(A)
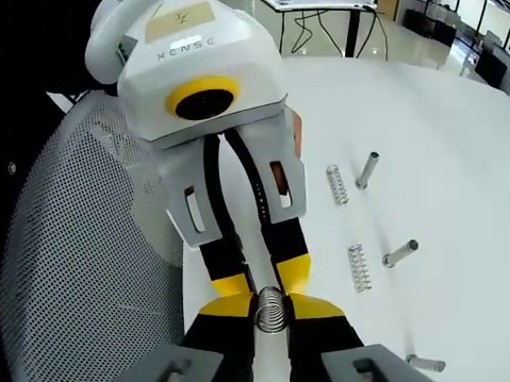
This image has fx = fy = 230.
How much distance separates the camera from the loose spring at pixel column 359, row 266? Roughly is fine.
22 cm.

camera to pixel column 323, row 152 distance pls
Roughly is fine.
32 cm.

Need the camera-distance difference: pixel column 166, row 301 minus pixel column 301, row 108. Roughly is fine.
-15 cm.

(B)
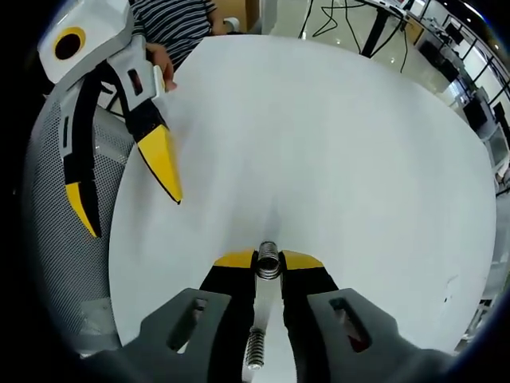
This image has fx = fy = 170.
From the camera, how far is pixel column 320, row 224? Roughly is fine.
16 cm.

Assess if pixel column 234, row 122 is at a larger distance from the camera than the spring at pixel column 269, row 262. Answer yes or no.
Yes.

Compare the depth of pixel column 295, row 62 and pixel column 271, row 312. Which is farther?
Pixel column 295, row 62.

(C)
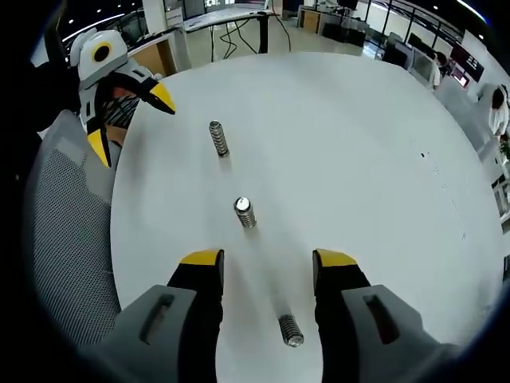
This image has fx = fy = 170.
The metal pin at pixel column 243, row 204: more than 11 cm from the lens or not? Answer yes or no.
Yes.

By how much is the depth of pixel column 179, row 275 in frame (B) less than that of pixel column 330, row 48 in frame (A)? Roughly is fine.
75 cm.

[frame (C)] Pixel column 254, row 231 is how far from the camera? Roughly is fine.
18 cm.

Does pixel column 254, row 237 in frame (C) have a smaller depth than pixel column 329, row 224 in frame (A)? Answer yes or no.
Yes.

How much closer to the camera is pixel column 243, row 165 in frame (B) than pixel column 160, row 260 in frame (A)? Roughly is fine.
7 cm.

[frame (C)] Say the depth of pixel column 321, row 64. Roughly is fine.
41 cm.

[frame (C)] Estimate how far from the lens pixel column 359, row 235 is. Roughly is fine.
17 cm.

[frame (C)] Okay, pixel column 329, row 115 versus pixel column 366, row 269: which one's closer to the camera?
Pixel column 366, row 269.

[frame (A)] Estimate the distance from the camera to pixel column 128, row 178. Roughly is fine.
24 cm.

